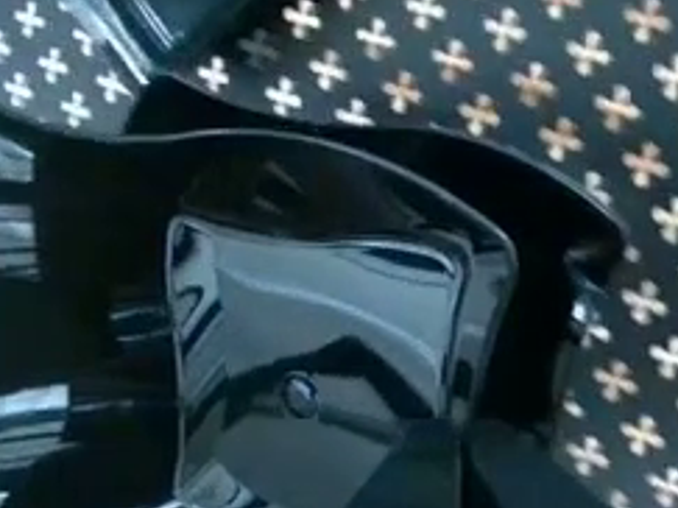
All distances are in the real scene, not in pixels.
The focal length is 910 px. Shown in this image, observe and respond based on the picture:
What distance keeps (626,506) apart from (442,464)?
0.096 m

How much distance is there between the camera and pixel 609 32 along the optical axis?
0.526 ft

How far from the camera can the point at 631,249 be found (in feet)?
0.535

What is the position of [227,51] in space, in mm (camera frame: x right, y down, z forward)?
(-23, -41, 189)

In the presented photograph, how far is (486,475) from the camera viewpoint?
0.281ft

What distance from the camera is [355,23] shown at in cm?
17.8

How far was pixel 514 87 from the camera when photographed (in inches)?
6.61

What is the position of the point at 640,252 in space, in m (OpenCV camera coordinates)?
(0.055, 0.000, 0.163)

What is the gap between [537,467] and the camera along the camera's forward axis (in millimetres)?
87

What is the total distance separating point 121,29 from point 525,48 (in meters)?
0.080

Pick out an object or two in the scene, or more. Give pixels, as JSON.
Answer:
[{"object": "wavy-rimmed plate", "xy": [210, 392]}]

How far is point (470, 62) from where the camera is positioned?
0.170 metres

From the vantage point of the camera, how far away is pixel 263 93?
18.7 cm
